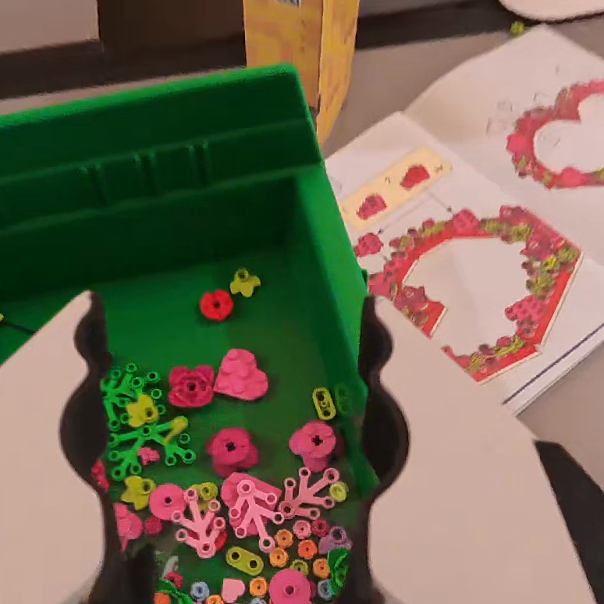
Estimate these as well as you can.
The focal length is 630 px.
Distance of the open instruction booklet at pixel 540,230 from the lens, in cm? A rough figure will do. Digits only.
35
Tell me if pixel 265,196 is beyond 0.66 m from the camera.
no
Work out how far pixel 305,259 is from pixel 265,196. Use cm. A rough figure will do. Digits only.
4
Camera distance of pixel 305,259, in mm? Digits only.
299
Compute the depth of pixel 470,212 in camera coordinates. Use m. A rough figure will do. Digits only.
0.35
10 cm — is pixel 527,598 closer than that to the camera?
yes
